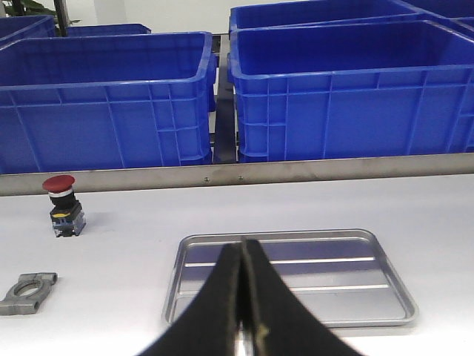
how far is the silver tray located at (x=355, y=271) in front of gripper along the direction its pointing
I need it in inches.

About 9.3 inches.

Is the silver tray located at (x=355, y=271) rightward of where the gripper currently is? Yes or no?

Yes.

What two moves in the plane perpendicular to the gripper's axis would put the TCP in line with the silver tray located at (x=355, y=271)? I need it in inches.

5.0 inches to the right and 6.8 inches down.

